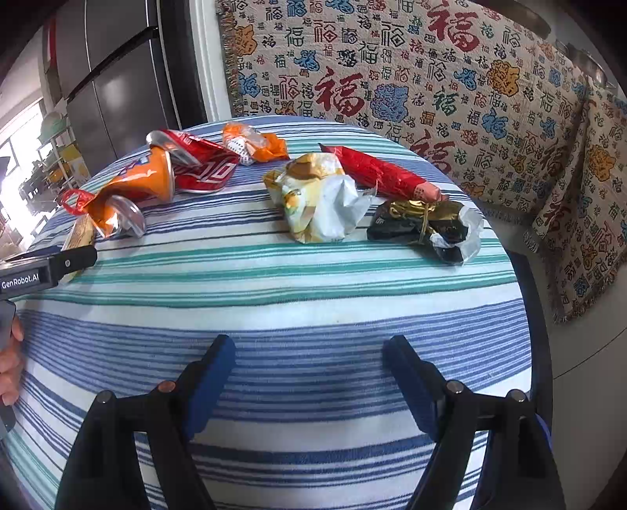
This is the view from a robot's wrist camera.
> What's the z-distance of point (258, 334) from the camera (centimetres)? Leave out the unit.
12.3
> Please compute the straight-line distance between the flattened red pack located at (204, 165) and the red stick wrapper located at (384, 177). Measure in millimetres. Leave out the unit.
154
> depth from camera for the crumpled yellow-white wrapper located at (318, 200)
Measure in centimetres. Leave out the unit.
13.1
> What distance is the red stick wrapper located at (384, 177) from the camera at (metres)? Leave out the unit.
0.186
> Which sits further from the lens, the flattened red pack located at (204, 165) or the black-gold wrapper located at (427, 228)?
flattened red pack
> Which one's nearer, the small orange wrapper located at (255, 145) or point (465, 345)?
point (465, 345)
